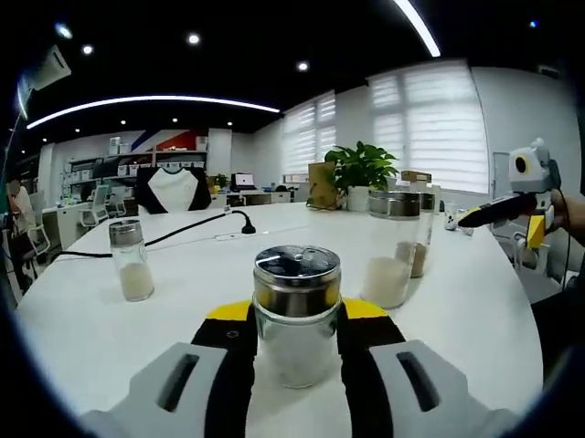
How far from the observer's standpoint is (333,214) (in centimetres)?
82.2

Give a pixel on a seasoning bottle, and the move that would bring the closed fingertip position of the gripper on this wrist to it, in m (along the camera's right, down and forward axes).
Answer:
(296,315), offset (0.002, -0.006, -0.046)

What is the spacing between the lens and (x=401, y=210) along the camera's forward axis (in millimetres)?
153

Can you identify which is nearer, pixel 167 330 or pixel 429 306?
pixel 167 330

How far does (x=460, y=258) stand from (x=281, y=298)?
390 mm

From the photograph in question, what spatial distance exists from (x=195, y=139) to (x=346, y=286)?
5475 mm

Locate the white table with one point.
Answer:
[475, 310]

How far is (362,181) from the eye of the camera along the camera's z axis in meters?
0.908

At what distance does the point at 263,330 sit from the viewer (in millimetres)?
87

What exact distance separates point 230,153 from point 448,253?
5447 millimetres

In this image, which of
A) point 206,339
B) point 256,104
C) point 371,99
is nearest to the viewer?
point 206,339

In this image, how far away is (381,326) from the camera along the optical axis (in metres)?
0.071

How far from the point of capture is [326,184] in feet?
3.147

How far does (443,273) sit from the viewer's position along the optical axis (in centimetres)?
23.2

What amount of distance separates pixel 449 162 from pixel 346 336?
2.478 metres

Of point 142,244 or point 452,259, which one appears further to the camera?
point 452,259

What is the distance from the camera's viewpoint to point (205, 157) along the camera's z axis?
14.452ft

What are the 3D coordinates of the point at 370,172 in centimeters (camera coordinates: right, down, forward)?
(35.4, -21.7, 88.4)

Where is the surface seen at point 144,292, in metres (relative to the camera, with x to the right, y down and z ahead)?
(-0.178, 0.088, 0.156)
